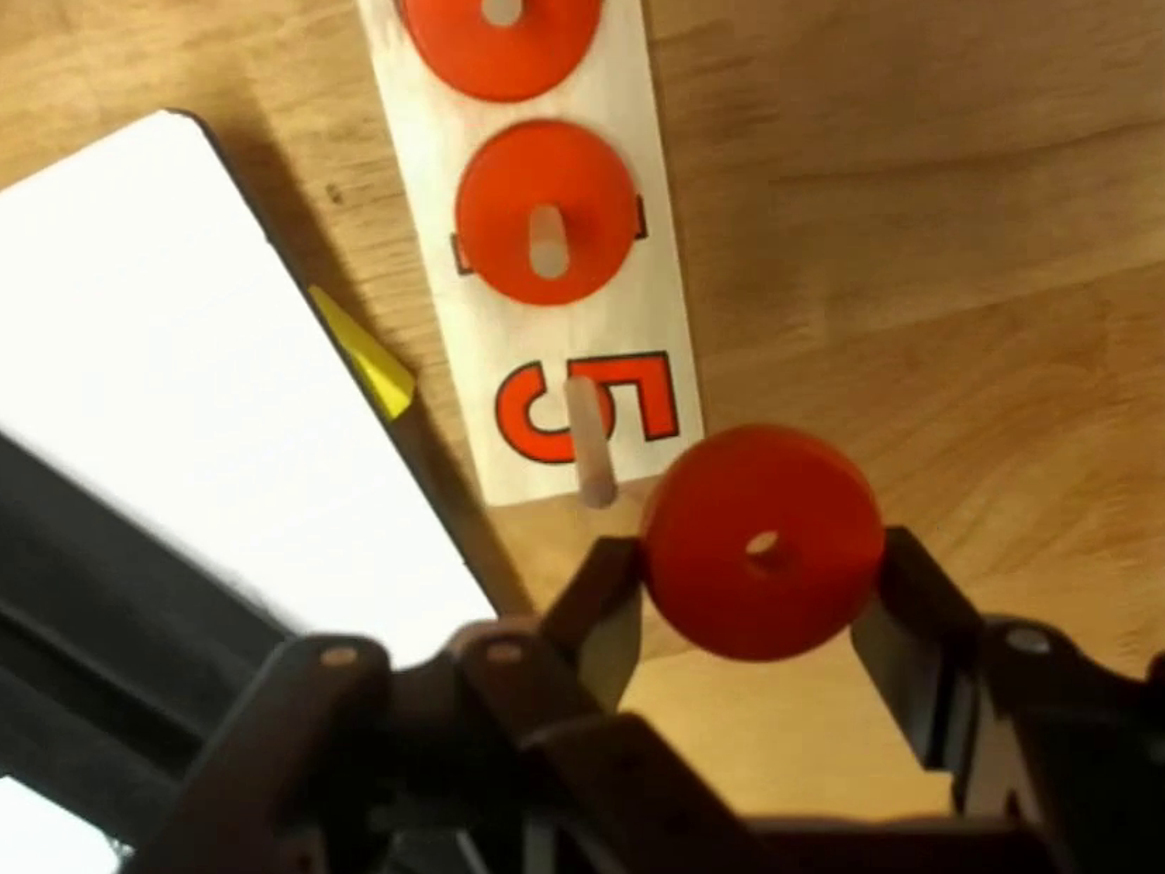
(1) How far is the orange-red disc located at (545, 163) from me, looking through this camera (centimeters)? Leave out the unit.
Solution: 20.1
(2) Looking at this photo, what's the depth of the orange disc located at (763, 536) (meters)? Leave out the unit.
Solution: 0.153
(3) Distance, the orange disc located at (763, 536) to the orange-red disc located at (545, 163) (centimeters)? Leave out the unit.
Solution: 9.1
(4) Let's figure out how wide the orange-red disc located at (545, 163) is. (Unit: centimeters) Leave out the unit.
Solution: 3.6
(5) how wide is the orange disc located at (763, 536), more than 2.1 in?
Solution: nope
